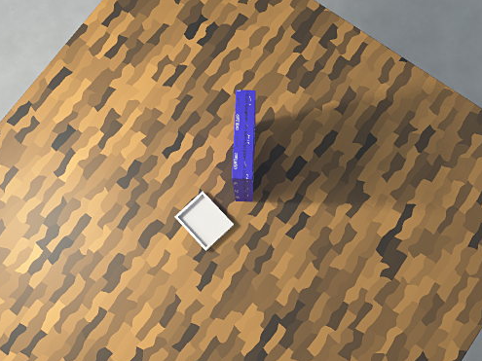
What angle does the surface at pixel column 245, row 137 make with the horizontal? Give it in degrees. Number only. 0
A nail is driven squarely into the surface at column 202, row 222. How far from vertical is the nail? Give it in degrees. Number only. 0
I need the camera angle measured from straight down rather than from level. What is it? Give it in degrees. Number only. 11
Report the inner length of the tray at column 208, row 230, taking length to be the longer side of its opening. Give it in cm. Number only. 7.1
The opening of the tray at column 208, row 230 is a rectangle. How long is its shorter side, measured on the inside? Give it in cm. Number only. 5.7
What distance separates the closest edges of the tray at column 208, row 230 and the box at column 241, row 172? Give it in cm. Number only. 3.0
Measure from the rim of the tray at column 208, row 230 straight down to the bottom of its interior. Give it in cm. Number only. 0.9
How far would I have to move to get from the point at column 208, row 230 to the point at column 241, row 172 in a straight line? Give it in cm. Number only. 21.4
